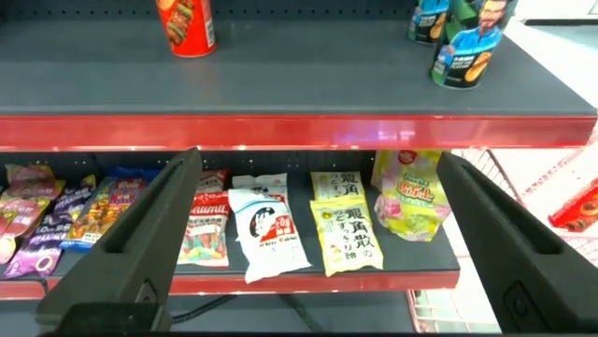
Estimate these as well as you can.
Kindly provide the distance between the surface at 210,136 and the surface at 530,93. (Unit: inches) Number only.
15.0
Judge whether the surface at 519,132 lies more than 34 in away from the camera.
no
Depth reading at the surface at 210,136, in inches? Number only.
13.2
